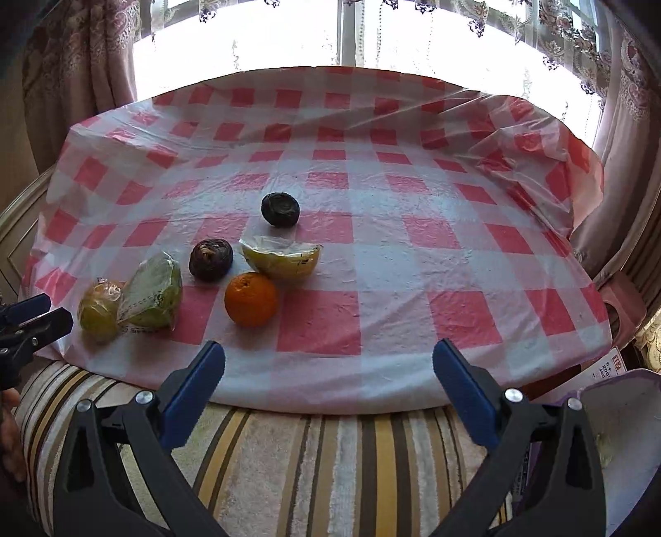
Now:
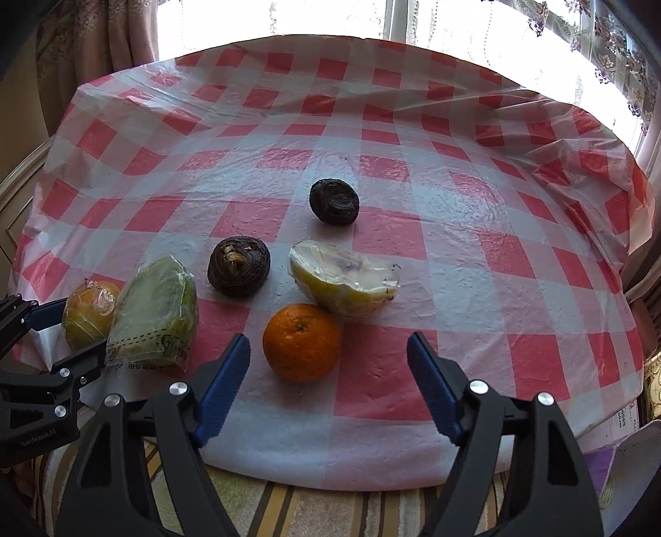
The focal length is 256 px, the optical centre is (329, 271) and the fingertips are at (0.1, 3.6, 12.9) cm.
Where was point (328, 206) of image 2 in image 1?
[274, 212]
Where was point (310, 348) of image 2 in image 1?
[251, 296]
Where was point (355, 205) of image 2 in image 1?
[295, 209]
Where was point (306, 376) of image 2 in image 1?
[252, 318]
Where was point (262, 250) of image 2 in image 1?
[226, 246]
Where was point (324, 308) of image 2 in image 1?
[263, 273]
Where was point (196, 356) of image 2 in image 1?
[181, 323]
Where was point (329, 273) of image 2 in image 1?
[264, 249]
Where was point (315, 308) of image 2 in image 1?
[257, 273]
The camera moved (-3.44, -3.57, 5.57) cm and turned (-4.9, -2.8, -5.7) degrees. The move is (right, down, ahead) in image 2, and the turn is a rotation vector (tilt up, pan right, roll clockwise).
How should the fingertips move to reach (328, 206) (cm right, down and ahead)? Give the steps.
In image 1: (274, 212)
Lens distortion: small
With the camera's turn undone = (274, 212) rotated by (4.9, 2.8, 5.7) degrees = (293, 184)
Shift in x = 293 - 328 = -35 px
Pixels from centre = 293 - 329 = -36 px
Depth = (focal length · move right - pixels from centre · move ahead) / shift = (256 · (-3.44) - (-36) · 5.57) / (-35) = (-880.64 - (-200.52)) / (-35) = -680.12 / (-35) = 19.4 cm
Right of the camera ≈ -0.1 cm
Down from the camera ≈ -5.1 cm
Offset = (right, down, depth) - fingertips = (-0.1, -5.1, 19.4) - (0.1, 3.6, 12.9) = (-0.2, -8.7, 6.5) cm
Between the fingers? no
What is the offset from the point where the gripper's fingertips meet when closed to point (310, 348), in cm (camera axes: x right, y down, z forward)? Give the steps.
In image 1: (251, 296)
Lens distortion: small
With the camera's turn undone = (251, 296) rotated by (4.9, 2.8, 5.7) degrees = (264, 267)
Shift in y = 267 - 348 = -81 px
Pixels from centre = 267 - 271 = -4 px
Depth = (focal length · move down - pixels from centre · move ahead) / shift = (256 · (-3.57) - (-4) · 5.57) / (-81) = (-913.92 - (-22.28)) / (-81) = -891.64 / (-81) = 11.0 cm
Right of the camera = (x - centre x) · depth / focal length = (310 - 329) · 11.0 / 256 = -0.8 cm
Down from the camera = (y - centre y) · depth / focal length = (348 - 271) · 11.0 / 256 = 3.3 cm
Offset = (right, down, depth) - fingertips = (-0.8, 3.3, 11.0) - (0.1, 3.6, 12.9) = (-0.9, -0.3, -1.9) cm
Between the fingers? yes
